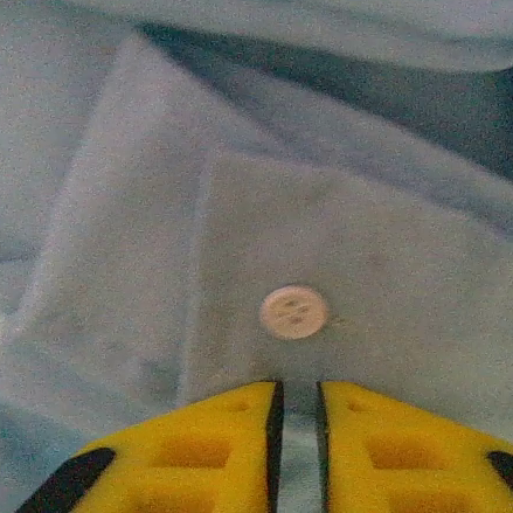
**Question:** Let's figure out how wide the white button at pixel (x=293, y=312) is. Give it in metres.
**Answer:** 0.011 m.

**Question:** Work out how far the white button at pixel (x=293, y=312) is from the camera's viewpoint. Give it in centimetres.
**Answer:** 7.5 cm.

